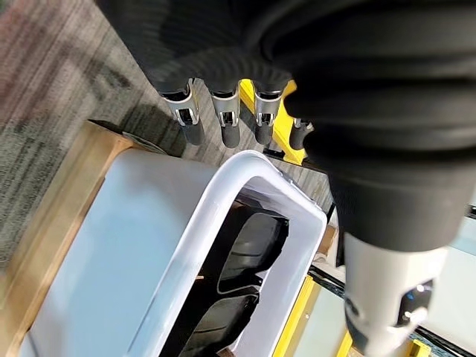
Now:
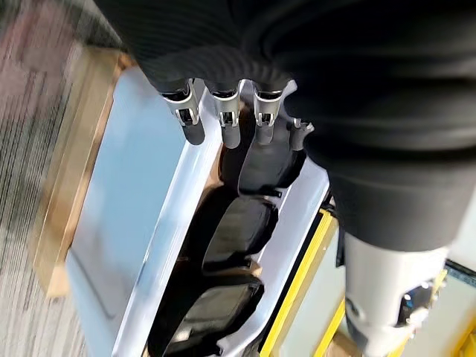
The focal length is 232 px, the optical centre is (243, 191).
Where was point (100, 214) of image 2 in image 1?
[69, 300]
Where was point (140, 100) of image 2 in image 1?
[133, 187]
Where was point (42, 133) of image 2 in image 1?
[24, 199]
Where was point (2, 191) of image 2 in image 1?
out of view
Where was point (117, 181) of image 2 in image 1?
[95, 267]
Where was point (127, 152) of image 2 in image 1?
[111, 237]
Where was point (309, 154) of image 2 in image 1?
on the gripper
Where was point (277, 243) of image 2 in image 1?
[258, 325]
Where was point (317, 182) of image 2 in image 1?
[299, 261]
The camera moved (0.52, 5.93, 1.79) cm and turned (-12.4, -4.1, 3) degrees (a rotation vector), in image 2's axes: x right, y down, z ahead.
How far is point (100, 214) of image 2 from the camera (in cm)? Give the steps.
Match in image 1: (69, 300)
Lens distortion: small
With the camera's turn undone = (69, 300) rotated by (12.4, 4.1, -3) degrees = (109, 247)
Parallax in y = 247 − 214 = 33 px
Pixels from centre = 247 − 191 = 56 px
Depth = (focal length × move down − pixels from centre × move ahead) ÷ parallax = (232 × 5.93 − 56 × 1.79) ÷ 33 = (1375.76 − 100.24) ÷ 33 = 1275.52 ÷ 33 = 38.7 cm
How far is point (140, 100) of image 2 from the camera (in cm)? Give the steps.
Match in image 1: (133, 187)
Lens distortion: small
With the camera's turn undone = (133, 187) rotated by (12.4, 4.1, -3) degrees = (149, 142)
Parallax in y = 142 − 100 = 42 px
Pixels from centre = 142 − 191 = -49 px
Depth = (focal length × move down − pixels from centre × move ahead) ÷ parallax = (232 × 5.93 − (-49) × 1.79) ÷ 42 = (1375.76 − (-87.71)) ÷ 42 = 1463.47 ÷ 42 = 34.8 cm
